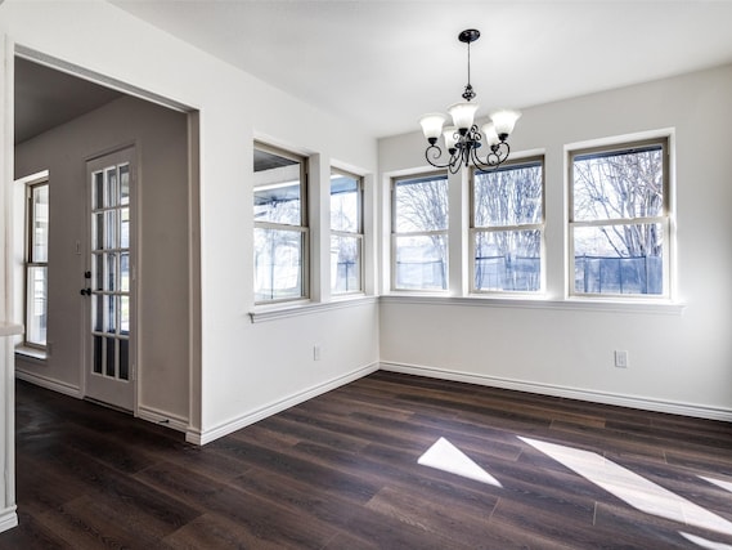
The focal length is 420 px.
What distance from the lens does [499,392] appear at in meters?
3.78

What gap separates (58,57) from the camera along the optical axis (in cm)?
214

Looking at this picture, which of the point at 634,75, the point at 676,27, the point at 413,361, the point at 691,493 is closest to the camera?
the point at 691,493

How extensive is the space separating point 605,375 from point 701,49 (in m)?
2.44

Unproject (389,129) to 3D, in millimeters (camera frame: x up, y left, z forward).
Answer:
(1507, -244, 4327)

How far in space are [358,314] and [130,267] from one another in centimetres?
208

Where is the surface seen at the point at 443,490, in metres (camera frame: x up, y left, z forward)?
(-1.12, -0.41, 2.17)

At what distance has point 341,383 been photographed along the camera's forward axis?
13.4 ft

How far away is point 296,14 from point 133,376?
286 cm

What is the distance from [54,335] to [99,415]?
1.26m

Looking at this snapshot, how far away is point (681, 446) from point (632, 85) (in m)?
2.67

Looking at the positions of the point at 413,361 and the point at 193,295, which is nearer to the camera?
the point at 193,295

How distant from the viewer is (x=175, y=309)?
3.05m

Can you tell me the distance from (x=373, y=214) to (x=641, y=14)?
277 cm

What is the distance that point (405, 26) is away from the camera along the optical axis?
2482 mm

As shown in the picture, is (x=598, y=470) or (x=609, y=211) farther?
(x=609, y=211)

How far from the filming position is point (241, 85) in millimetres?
3103

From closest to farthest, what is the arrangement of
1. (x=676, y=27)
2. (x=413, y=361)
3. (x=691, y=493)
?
(x=691, y=493) < (x=676, y=27) < (x=413, y=361)

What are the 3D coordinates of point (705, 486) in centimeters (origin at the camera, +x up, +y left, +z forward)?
(-110, -177, 212)

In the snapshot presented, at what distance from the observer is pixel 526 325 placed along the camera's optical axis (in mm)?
3740

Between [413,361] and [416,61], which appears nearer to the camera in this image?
[416,61]

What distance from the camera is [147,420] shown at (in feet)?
10.6

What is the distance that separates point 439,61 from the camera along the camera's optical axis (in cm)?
289
